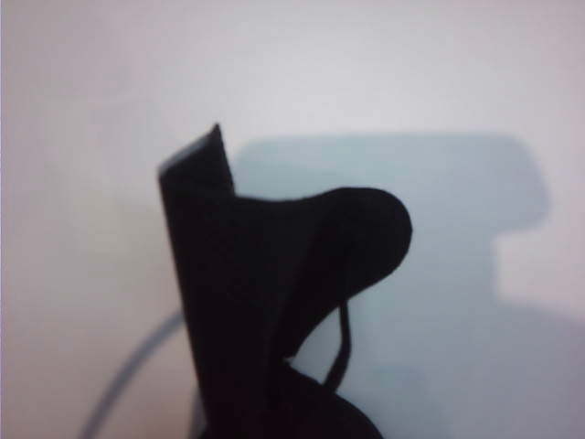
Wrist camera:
In this image, the depth of point (x=330, y=143) is roughly 115 millimetres.
Point (x=438, y=123) lies at roughly 112 millimetres from the camera.
Taking depth into account, point (x=247, y=30) and point (x=438, y=123) are 60 millimetres apart.
The 3D distance between point (x=373, y=401) and point (x=158, y=19) comes to 122 millimetres.
The z-distance from the camera to point (x=158, y=19) is 123 millimetres.
The camera is separated from point (x=373, y=401) by 106 millimetres.
Looking through the camera, point (x=245, y=54) is about 120 millimetres away.
